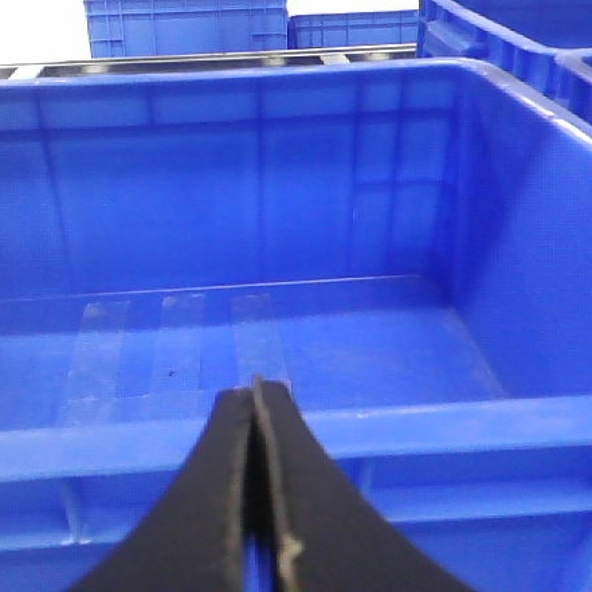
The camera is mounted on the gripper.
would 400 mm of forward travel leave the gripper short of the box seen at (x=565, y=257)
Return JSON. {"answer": false}
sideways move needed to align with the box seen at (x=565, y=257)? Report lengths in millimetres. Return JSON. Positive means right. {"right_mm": 152}
